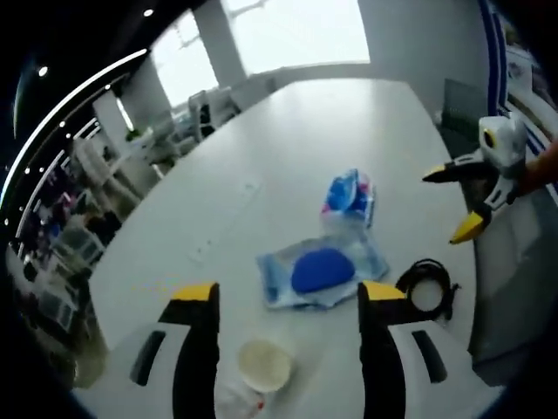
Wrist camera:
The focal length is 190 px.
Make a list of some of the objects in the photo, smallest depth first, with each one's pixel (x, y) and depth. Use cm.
1. coiled black cable: [428, 268]; 24.2 cm
2. blue wet wipes pack: [276, 269]; 31.9 cm

